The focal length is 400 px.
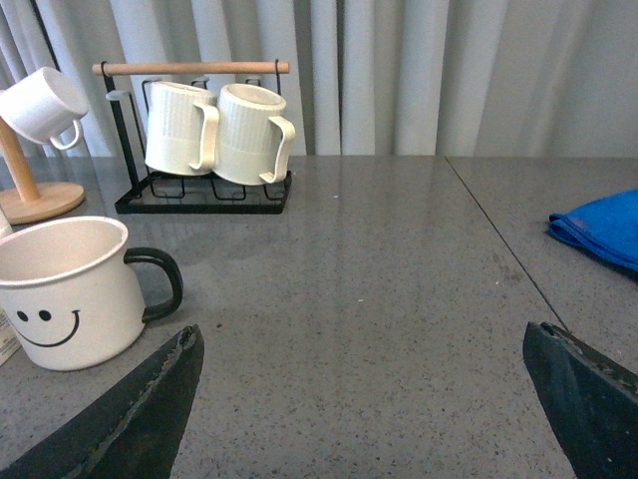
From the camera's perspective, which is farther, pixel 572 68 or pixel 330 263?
pixel 572 68

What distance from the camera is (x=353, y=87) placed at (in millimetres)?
679

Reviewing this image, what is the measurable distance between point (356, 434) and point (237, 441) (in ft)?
0.241

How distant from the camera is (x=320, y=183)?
2.038 feet

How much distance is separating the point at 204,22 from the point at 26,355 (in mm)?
544

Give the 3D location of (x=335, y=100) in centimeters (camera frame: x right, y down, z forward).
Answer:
(2.8, -25.3, 69.7)

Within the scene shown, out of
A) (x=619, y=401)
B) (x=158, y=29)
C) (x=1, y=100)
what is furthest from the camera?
(x=158, y=29)

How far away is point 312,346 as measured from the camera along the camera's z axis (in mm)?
312

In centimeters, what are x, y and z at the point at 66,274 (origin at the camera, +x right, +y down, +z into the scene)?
(-16.2, 2.0, 25.2)

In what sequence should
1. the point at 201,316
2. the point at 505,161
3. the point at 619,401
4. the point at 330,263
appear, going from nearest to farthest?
1. the point at 619,401
2. the point at 201,316
3. the point at 330,263
4. the point at 505,161

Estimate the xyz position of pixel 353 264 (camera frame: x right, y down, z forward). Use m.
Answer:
(0.035, 0.021, 0.414)

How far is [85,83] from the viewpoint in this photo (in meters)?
0.675

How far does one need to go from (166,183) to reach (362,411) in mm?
484

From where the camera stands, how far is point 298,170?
67.3 cm

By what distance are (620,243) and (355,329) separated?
294 millimetres

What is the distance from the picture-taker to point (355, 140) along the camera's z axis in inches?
28.59

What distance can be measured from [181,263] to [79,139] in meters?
0.235

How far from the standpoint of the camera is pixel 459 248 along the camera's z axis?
43.8 cm

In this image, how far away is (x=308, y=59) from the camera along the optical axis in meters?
0.678

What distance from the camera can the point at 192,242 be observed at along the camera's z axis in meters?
0.457

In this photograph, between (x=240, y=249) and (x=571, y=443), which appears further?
(x=240, y=249)

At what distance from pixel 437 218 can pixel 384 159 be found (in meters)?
0.242
